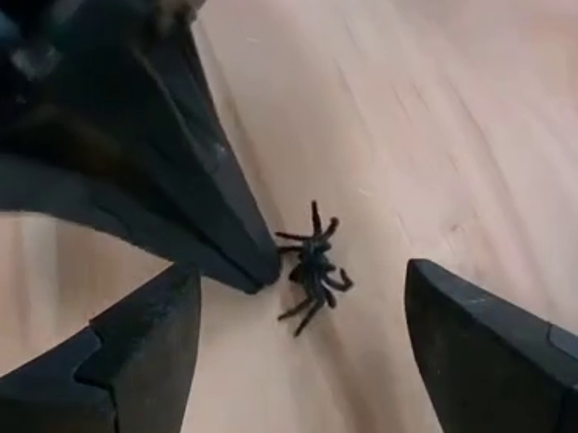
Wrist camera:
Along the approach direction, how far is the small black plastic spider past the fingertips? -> 24 mm.
